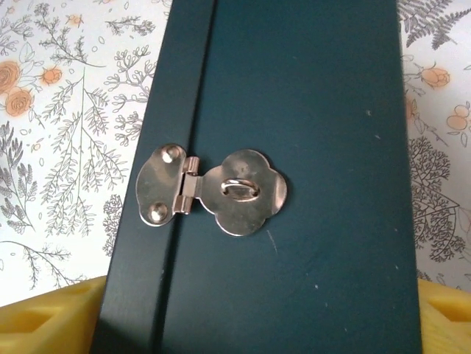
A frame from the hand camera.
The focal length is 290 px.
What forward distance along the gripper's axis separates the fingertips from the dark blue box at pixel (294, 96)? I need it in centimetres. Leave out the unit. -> 1.4
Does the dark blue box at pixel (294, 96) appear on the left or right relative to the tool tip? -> right
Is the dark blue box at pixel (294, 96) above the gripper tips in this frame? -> yes
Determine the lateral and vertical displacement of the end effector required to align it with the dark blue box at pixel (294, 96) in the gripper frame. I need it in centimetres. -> right by 1.5, up by 5.8
